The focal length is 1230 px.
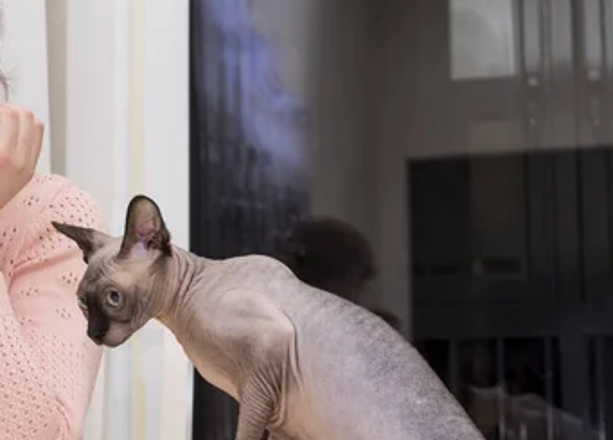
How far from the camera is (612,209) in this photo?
1471 mm

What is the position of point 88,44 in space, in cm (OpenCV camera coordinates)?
(-27, -22, 154)

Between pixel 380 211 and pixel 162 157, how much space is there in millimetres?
279

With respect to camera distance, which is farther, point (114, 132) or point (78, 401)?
point (114, 132)

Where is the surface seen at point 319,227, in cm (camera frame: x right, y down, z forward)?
(2, 1, 155)

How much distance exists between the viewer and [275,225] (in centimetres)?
156

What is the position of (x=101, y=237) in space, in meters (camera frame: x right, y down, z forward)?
(-0.14, 0.01, 0.83)

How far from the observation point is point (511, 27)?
5.03 feet

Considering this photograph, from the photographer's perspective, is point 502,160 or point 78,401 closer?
point 78,401

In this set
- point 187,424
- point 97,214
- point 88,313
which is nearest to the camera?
point 88,313

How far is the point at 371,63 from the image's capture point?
5.15ft

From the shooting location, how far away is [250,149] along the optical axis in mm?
1586

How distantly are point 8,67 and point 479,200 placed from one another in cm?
58

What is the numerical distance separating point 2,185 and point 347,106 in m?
0.69

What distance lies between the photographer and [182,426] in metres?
1.44

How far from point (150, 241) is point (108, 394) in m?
0.68

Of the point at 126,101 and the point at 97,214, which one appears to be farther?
the point at 126,101

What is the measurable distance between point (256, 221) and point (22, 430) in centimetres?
72

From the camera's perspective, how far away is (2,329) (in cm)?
89

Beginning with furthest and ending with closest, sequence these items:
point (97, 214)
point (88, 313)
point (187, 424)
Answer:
1. point (187, 424)
2. point (97, 214)
3. point (88, 313)

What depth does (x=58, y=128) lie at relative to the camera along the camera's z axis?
1.51m

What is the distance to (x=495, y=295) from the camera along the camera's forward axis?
148 cm

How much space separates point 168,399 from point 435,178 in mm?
423
